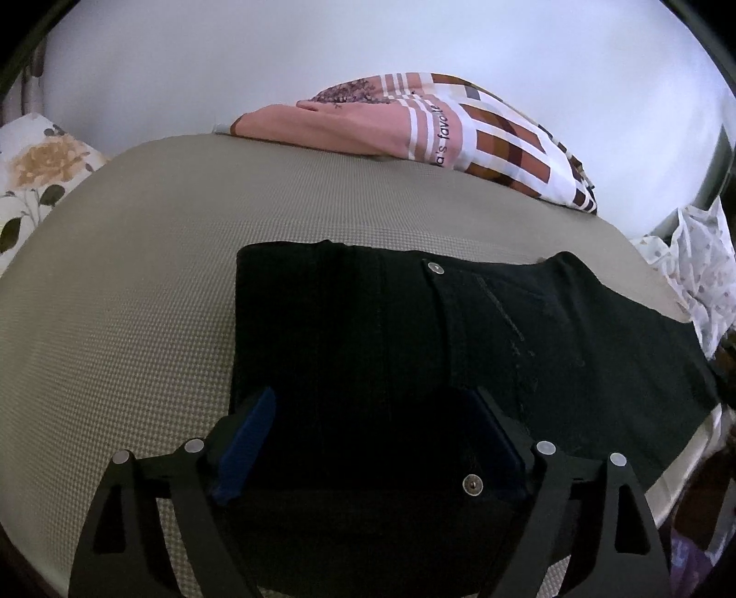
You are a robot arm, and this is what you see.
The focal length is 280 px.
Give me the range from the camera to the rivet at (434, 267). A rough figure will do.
0.15 metres
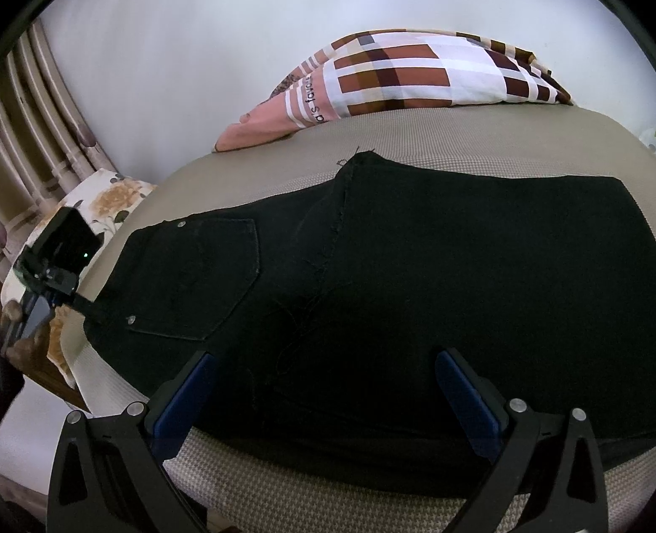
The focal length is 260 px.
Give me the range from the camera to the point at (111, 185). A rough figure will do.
0.58 metres
